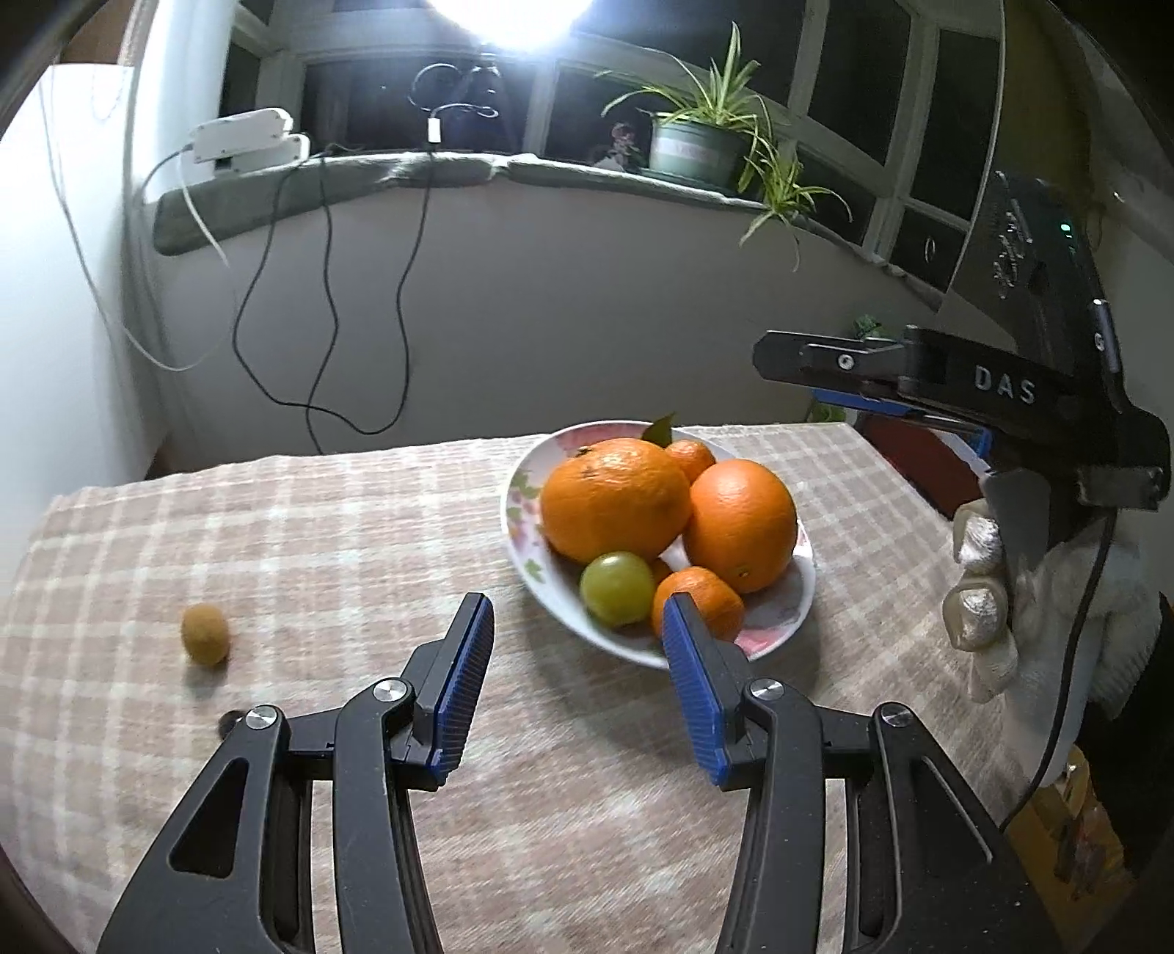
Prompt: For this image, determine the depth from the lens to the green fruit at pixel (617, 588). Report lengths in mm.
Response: 182 mm

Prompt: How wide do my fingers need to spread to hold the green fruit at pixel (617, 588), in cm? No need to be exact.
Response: 3 cm

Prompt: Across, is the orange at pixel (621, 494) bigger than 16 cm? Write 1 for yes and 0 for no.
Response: 0

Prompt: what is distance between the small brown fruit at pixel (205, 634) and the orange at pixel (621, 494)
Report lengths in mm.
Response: 207 mm

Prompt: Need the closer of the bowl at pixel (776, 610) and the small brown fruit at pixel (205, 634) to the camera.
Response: the small brown fruit

